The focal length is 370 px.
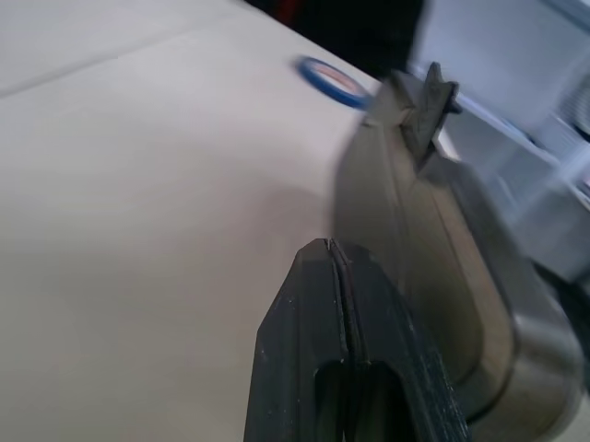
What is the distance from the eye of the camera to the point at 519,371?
0.071 meters

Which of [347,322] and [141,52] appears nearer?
[347,322]

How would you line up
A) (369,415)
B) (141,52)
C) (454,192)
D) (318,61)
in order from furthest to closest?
1. (318,61)
2. (141,52)
3. (454,192)
4. (369,415)

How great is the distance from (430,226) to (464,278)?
0.071ft

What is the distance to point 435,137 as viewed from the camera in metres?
0.118

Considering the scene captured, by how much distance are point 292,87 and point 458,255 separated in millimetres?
353

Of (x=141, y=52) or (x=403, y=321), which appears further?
(x=141, y=52)

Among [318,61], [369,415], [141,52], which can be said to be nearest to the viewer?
[369,415]

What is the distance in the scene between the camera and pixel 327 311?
0.064 m

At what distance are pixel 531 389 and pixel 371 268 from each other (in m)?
0.040

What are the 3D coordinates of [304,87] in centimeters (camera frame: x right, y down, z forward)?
(1.1, -15.7, 42.0)

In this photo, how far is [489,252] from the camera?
8.6 cm

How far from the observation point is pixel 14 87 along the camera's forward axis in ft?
0.626

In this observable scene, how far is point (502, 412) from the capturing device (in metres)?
0.073

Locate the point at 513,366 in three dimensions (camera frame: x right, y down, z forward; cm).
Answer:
(4.3, 2.8, 7.1)

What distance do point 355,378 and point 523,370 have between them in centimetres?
3.8

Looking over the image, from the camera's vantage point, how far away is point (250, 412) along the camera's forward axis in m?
0.055

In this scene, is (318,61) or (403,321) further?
(318,61)

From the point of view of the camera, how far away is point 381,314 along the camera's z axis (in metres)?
0.064

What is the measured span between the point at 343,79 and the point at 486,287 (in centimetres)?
51.3

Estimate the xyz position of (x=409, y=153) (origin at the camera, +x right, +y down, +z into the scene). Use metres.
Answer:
(0.041, -0.025, 0.129)

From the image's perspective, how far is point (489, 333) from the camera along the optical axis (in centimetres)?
7.5
